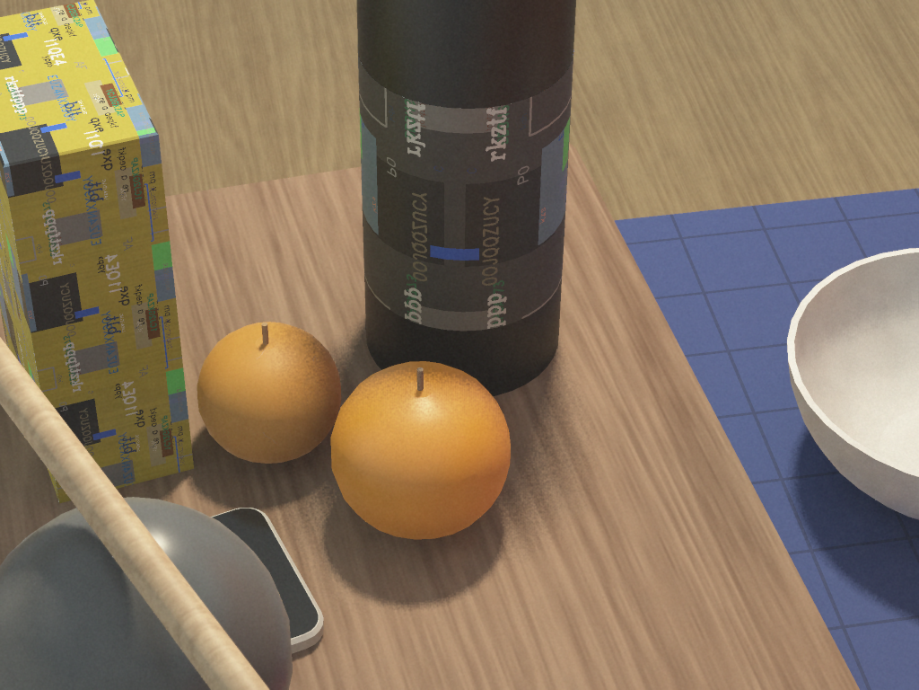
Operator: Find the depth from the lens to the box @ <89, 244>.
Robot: ~79.6 centimeters
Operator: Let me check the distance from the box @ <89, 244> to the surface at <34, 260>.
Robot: ~2.1 centimeters
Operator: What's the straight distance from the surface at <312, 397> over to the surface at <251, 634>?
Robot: ~42.3 centimeters
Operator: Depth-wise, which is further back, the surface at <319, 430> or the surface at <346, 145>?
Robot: the surface at <346, 145>
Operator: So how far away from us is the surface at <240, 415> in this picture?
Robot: ~85.9 centimeters
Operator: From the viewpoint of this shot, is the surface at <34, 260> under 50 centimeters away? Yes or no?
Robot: no
